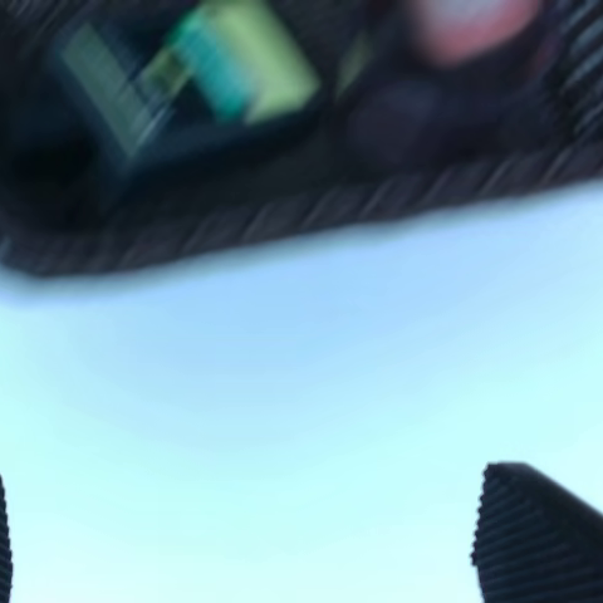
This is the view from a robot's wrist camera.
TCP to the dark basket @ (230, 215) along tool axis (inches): 8.3
